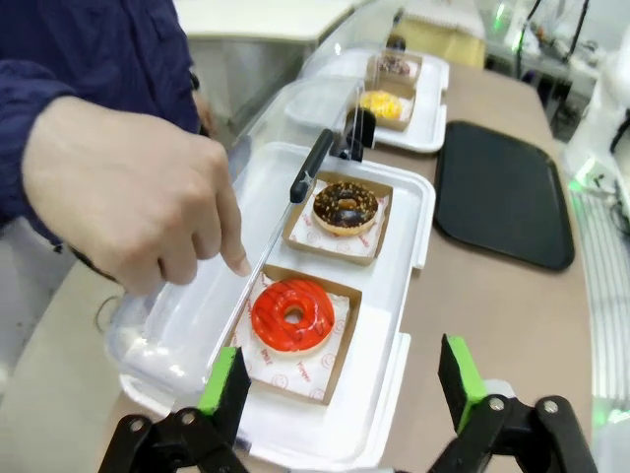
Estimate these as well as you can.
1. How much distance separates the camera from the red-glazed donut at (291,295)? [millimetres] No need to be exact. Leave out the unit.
402
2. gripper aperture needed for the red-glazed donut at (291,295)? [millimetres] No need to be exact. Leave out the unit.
94
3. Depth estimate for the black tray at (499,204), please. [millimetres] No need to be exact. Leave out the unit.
561
